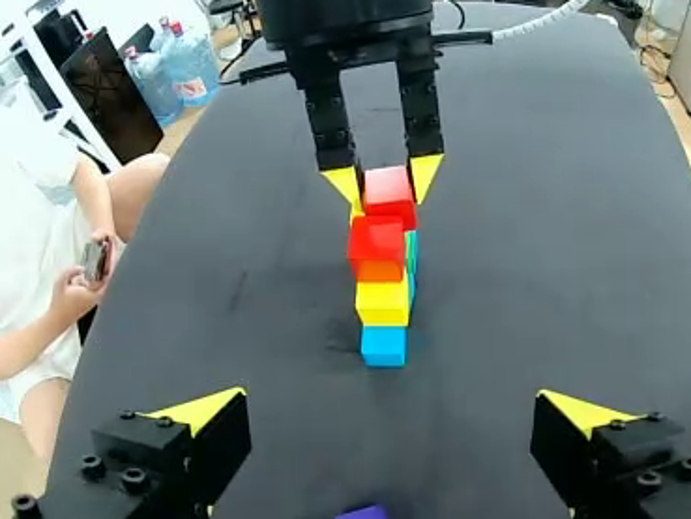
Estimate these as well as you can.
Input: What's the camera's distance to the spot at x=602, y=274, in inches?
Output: It's 11.9 inches away.
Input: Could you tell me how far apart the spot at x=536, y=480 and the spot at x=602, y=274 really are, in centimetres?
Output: roughly 19.1 centimetres
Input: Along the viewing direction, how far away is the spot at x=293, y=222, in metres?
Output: Looks like 0.400 metres.
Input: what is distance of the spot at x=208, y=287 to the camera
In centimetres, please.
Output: Close to 37.7 centimetres.
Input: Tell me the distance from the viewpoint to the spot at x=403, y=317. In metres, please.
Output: 0.244 metres, roughly.
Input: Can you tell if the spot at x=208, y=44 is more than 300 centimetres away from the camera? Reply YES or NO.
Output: NO.
